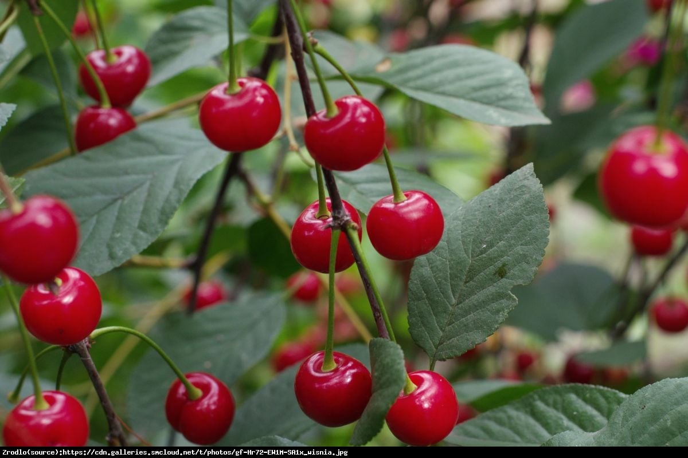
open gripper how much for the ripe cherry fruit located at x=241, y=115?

approximately 0.8 inches

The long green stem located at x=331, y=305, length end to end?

approximately 1.3 inches

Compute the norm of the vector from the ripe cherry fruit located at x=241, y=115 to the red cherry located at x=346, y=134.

approximately 1.6 inches

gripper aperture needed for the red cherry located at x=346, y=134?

approximately 0.8 inches

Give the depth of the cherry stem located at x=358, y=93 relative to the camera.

approximately 10.3 inches

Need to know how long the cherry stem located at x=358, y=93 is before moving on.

approximately 1.7 inches

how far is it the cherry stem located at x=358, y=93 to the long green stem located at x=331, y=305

approximately 2.1 inches

